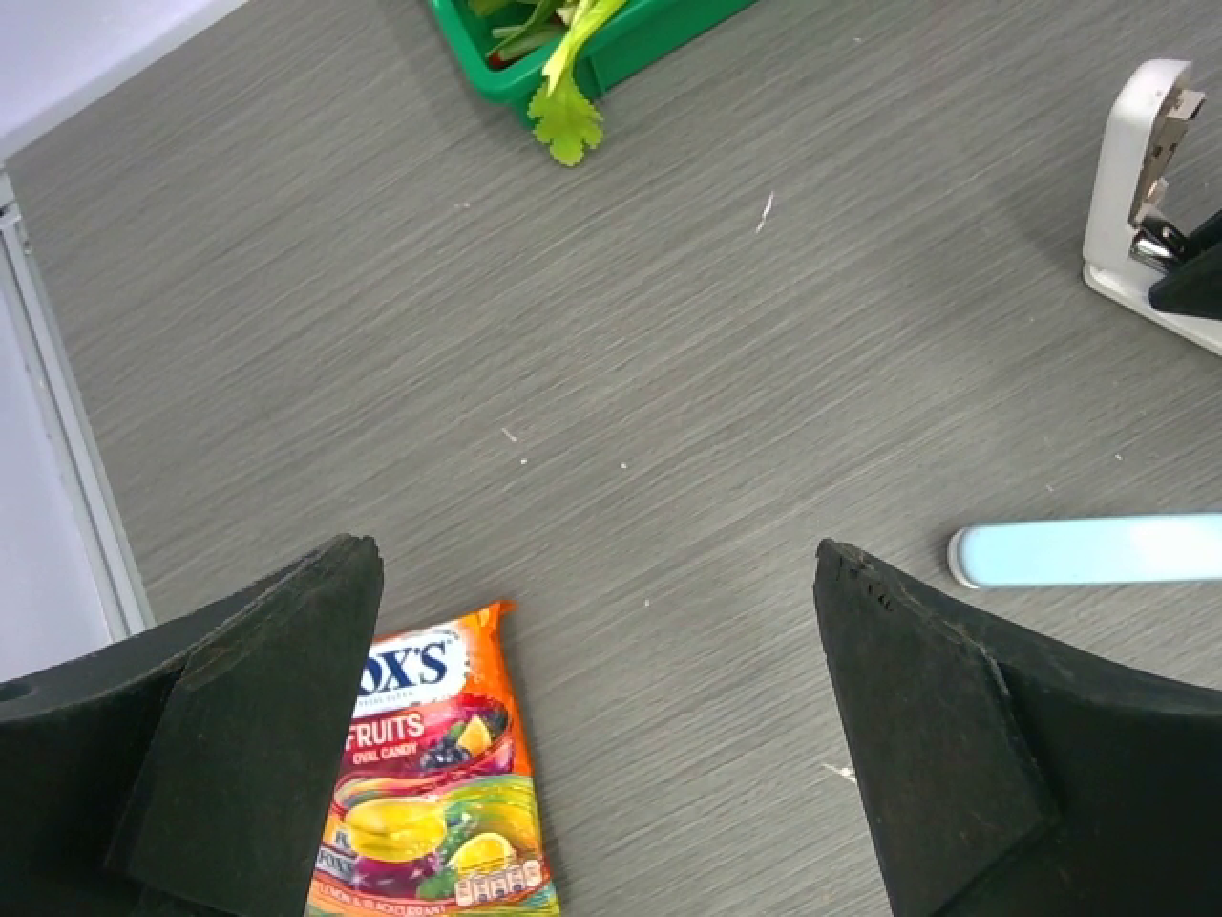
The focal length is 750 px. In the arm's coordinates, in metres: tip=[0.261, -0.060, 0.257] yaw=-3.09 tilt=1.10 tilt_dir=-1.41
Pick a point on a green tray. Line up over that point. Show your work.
Green tray: at (625, 46)
Where the gripper would land: (702, 595)
Offset right in the image ≈ -0.029 m
Offset up in the image ≈ 0.294 m
Image right, in the arm's axes = (cos(yaw), sin(yaw)) = (cos(-3.09), sin(-3.09)) = (-0.999, -0.052)
Image up, in the arm's axes = (-sin(yaw), cos(yaw)) = (0.052, -0.999)
Move = offset right × image right + offset up × image up = -0.029 × (-0.999, -0.052) + 0.294 × (0.052, -0.999) = (0.044, -0.292) m
Target = tip + move = (0.261, -0.060) + (0.044, -0.292) = (0.305, -0.352) m
Distance to move = √(0.044² + (-0.292)²) = 0.295 m
Lined up before moving (within 0.02 m)? 0.295 ≥ 0.02, so no
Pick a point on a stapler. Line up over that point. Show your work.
Stapler: at (1159, 268)
Where the gripper would land: (702, 595)
Offset right in the image ≈ 0.214 m
Offset up in the image ≈ 0.140 m
Image right, in the arm's axes = (cos(yaw), sin(yaw)) = (cos(-3.09), sin(-3.09)) = (-0.999, -0.052)
Image up, in the arm's axes = (-sin(yaw), cos(yaw)) = (0.052, -0.999)
Move = offset right × image right + offset up × image up = 0.214 × (-0.999, -0.052) + 0.140 × (0.052, -0.999) = (-0.207, -0.151) m
Target = tip + move = (0.261, -0.060) + (-0.207, -0.151) = (0.054, -0.211) m
Distance to move = √((-0.207)² + (-0.151)²) = 0.256 m
Lined up before moving (within 0.02 m)? 0.256 ≥ 0.02, so no
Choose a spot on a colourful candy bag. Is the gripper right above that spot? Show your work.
Colourful candy bag: at (430, 835)
Where the gripper would land: (702, 595)
Offset right in the image ≈ -0.132 m
Offset up in the image ≈ -0.114 m
Image right, in the arm's axes = (cos(yaw), sin(yaw)) = (cos(-3.09), sin(-3.09)) = (-0.999, -0.052)
Image up, in the arm's axes = (-sin(yaw), cos(yaw)) = (0.052, -0.999)
Move = offset right × image right + offset up × image up = -0.132 × (-0.999, -0.052) + (-0.114) × (0.052, -0.999) = (0.126, 0.121) m
Target = tip + move = (0.261, -0.060) + (0.126, 0.121) = (0.387, 0.061) m
Distance to move = √(0.126² + 0.121²) = 0.175 m
Lined up (within 0.02 m)? 0.175 ≥ 0.02, so no
